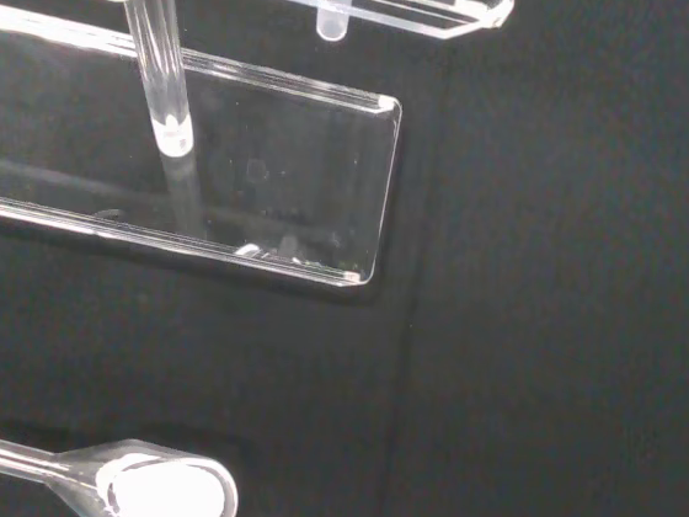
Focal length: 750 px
I'd like the distance from the camera to point x=330, y=479.

around 12.2 inches

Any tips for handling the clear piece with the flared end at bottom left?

Grip gently, avoid knocking it.

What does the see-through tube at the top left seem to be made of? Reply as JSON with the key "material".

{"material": "clear glass or plastic"}

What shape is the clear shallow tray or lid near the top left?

It looks rectangular with slightly rounded corners.

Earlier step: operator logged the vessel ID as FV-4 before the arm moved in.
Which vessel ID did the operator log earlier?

The operator logged vessel ID FV-4.

